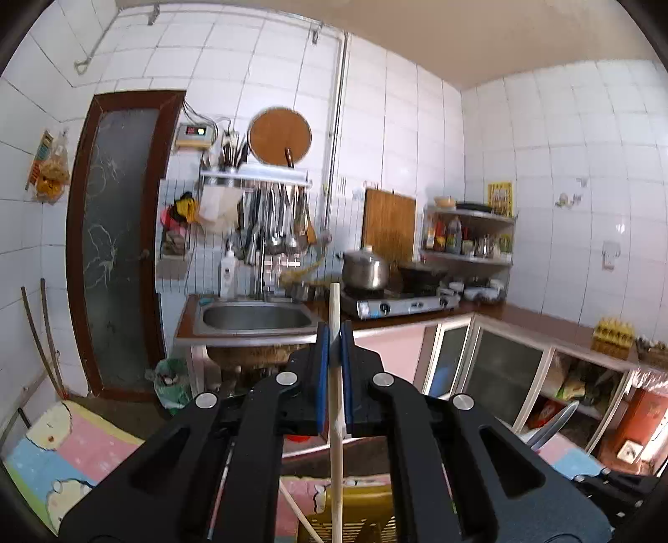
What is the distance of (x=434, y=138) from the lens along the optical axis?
182.5 cm

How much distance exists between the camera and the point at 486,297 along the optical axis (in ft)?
5.102

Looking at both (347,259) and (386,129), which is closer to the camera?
(347,259)

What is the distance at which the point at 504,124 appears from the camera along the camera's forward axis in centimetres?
158.6

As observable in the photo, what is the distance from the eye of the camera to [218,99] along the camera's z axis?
1112 millimetres

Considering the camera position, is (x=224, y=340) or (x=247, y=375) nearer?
(x=224, y=340)

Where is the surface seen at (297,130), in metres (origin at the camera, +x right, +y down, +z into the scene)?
(-0.211, -0.774, 1.324)

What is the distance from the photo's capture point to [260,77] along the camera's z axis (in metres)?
1.187

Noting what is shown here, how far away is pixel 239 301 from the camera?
1200 millimetres

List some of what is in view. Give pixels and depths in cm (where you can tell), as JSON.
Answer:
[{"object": "pale wooden chopstick", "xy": [335, 417], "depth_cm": 9.9}, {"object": "sink counter", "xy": [254, 321], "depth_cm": 99.0}, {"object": "yellow slotted utensil basket", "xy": [363, 518]}]

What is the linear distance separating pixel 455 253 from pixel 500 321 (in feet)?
2.183

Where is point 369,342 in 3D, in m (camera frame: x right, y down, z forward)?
(0.161, 0.343, 1.122)

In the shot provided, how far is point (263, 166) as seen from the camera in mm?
1268

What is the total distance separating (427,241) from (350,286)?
34.71 inches

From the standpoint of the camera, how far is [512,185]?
1.606 meters

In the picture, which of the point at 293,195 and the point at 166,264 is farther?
the point at 293,195

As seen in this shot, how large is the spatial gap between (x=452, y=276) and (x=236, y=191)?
1.748 m

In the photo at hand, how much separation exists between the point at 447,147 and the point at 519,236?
96.1 centimetres
